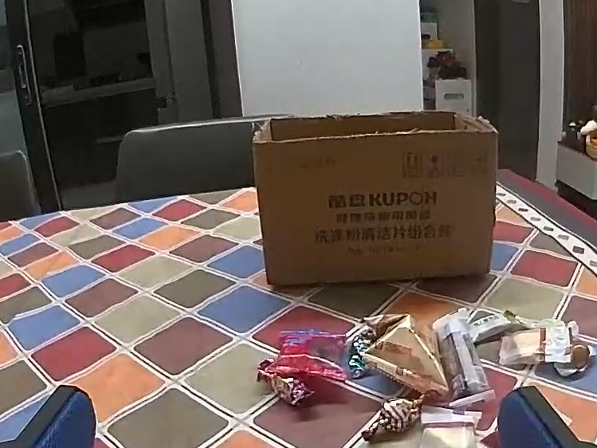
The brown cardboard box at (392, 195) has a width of 224 millimetres.
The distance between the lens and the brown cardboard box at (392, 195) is 446 millimetres.
